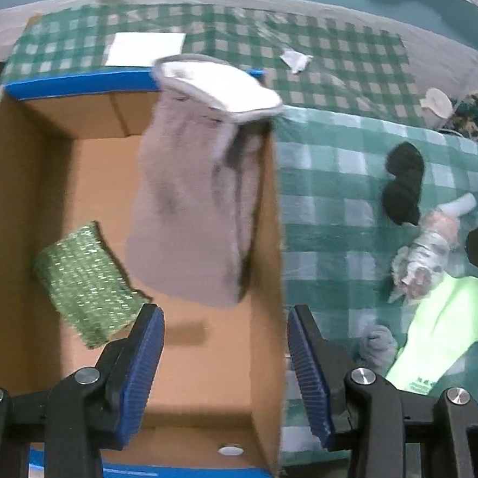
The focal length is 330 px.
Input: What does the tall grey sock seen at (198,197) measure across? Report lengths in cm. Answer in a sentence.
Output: The tall grey sock seen at (198,197) is roughly 9.0 cm across.
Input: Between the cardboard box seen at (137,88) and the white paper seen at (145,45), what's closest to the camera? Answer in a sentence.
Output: In the depth comparison of the cardboard box seen at (137,88) and the white paper seen at (145,45), the closer one is the cardboard box.
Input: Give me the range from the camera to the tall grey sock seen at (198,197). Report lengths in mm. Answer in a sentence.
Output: The camera sees the tall grey sock seen at (198,197) at a depth of 240 mm.
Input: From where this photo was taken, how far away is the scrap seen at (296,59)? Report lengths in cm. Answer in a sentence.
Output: The scrap seen at (296,59) sits 75.8 cm from the camera.
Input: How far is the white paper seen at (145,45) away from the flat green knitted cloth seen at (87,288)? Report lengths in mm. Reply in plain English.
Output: Straight-line distance, the white paper seen at (145,45) to the flat green knitted cloth seen at (87,288): 705 mm.
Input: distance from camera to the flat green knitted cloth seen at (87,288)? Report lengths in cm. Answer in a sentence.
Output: The flat green knitted cloth seen at (87,288) sits 29.0 cm from the camera.
